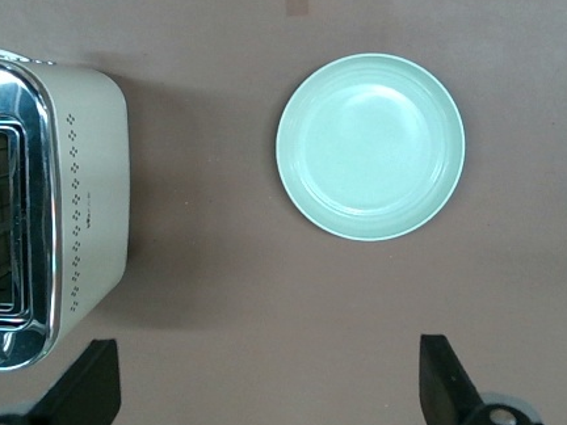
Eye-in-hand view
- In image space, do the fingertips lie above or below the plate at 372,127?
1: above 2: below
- 2
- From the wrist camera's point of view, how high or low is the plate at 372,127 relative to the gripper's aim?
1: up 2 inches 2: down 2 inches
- 1
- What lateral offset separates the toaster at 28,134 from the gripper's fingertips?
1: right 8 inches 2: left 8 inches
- 2
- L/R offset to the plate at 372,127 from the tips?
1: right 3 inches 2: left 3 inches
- 1
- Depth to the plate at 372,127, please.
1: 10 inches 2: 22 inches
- 2
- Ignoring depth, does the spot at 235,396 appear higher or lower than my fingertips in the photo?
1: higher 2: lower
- 2
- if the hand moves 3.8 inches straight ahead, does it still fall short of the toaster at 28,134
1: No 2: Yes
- 2
